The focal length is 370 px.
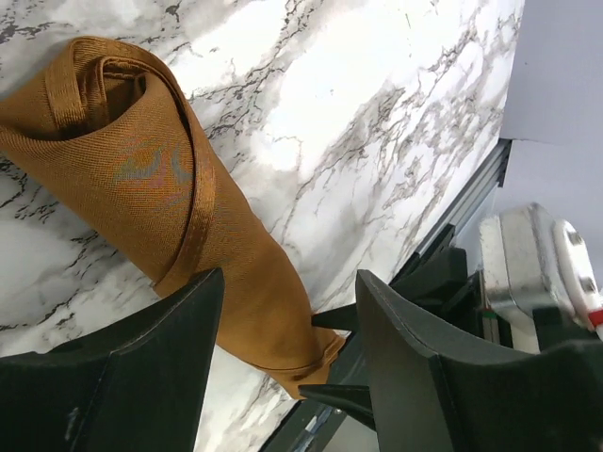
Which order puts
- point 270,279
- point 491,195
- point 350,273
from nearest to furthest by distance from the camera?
point 270,279
point 350,273
point 491,195

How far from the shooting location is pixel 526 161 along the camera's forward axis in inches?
23.82

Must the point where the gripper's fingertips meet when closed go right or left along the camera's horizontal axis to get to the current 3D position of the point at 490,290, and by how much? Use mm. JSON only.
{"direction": "right", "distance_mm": 77}

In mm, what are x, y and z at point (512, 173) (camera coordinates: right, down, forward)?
(359, -98, 632)

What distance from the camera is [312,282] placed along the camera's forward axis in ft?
0.92

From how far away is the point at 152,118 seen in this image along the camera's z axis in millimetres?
112

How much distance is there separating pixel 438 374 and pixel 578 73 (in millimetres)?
583

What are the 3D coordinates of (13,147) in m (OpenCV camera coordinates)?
(-0.077, -0.022, 0.097)

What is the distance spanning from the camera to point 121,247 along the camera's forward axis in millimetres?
127

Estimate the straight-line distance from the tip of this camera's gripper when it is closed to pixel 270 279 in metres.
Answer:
0.04

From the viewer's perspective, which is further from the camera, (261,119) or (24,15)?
(261,119)

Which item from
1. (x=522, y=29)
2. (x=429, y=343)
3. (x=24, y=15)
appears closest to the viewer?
(x=429, y=343)

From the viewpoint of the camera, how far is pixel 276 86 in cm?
18.6

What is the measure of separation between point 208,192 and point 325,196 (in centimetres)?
13.2

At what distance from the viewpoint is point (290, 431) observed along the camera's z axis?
0.35m

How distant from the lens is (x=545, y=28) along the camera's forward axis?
18.43 inches

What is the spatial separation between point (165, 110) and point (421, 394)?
0.350 ft

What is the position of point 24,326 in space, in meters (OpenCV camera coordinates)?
(-0.102, 0.035, 0.133)

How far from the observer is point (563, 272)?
0.414 ft

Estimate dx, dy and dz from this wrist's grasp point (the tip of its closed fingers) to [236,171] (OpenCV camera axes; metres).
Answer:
(-0.028, -0.048, 0.036)

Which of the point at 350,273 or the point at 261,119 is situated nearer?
the point at 261,119

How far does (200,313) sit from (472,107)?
41.9cm

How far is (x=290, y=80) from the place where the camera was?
0.630 ft

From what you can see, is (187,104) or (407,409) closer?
(407,409)

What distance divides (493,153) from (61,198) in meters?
0.62

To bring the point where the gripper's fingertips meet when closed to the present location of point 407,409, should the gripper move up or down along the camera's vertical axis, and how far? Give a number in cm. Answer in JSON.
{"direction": "down", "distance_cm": 2.0}

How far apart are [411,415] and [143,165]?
0.10 metres
